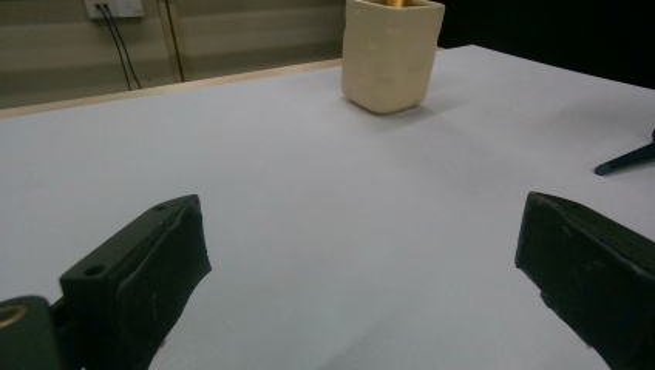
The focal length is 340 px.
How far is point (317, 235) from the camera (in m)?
0.216
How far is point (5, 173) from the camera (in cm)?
25.6
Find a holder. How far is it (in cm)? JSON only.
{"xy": [393, 50], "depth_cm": 32.5}
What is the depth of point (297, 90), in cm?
42.6
